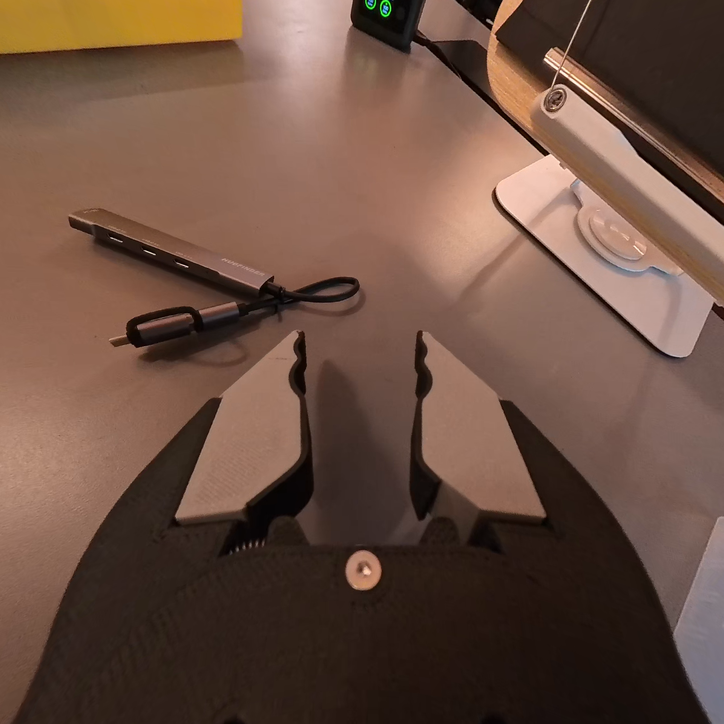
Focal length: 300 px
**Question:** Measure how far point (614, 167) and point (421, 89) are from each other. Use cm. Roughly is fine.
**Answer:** 27 cm

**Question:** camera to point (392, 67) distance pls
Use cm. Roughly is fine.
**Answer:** 34 cm

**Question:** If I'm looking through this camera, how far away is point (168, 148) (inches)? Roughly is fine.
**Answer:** 8 in

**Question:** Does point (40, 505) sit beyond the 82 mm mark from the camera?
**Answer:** yes

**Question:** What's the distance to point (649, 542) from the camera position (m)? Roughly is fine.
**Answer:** 0.18 m

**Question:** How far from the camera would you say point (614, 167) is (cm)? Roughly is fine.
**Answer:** 17 cm

